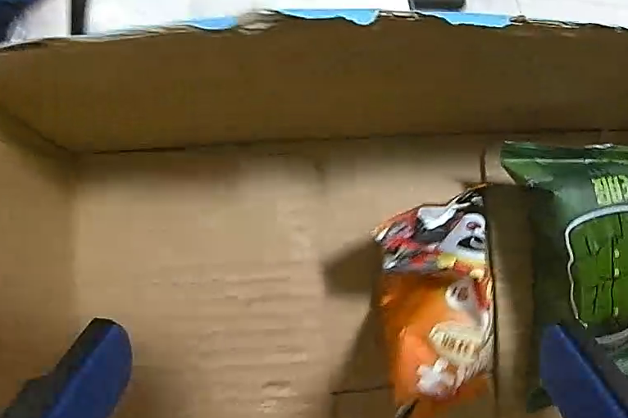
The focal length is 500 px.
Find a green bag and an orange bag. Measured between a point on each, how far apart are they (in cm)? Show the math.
Green bag: at (591, 260), depth: about 19.5 cm
Orange bag: at (436, 289), depth: about 19.7 cm
Difference in the image plane: about 7.1 cm
Depth difference = 19.7 - 19.5 = 0.2 cm
Straight-line distance = sqrt(difference in the image plane^2 + depth difference^2) = sqrt(7.1^2 + 0.2^2) = 7.1 cm
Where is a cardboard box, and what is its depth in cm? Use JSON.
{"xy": [190, 185], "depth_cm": 24.1}
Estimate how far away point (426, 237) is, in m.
0.204
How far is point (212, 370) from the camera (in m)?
0.225
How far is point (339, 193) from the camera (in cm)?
24.7
